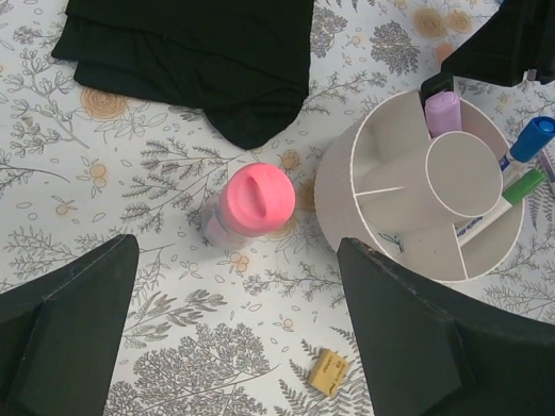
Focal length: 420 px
(1) What's the approach distance from the fingertips to the pink-capped bottle at (252, 206) (cm)? Answer in JSON.
Solution: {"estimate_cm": 7}
(2) gripper axis vs the pink-capped bottle at (252, 206): inside 3 cm? Answer in JSON.
Solution: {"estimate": false}
(3) how far from the green cap at (529, 181) are the gripper tips right now
Report lengths in cm. Answer in JSON.
Solution: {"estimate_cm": 27}
